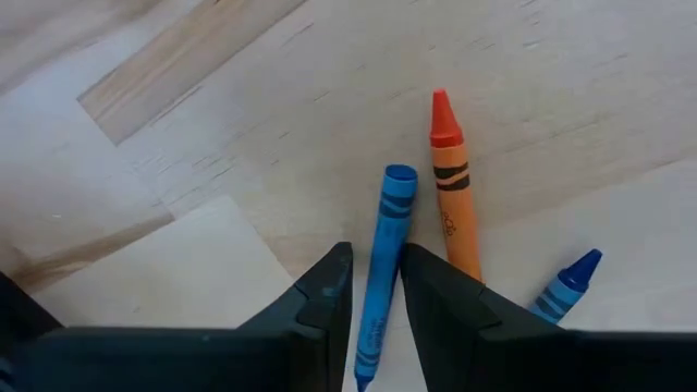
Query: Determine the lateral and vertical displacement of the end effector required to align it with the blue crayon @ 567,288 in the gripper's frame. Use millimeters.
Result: right 52, then down 3
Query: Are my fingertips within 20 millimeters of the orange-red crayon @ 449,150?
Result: no
